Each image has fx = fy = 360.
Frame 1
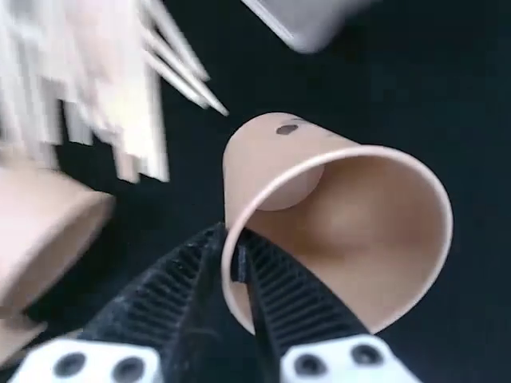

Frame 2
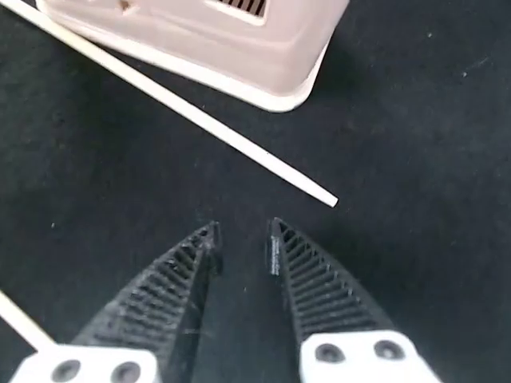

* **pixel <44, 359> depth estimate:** 0.07 metres
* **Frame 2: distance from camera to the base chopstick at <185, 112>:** 0.17 metres
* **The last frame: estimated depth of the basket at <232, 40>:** 0.14 metres
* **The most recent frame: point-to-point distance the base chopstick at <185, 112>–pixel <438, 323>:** 0.15 metres
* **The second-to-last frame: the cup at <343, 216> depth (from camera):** 0.18 metres
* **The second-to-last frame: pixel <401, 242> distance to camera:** 0.15 metres
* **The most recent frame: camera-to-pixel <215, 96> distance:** 0.17 metres
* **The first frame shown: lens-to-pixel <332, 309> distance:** 0.09 metres
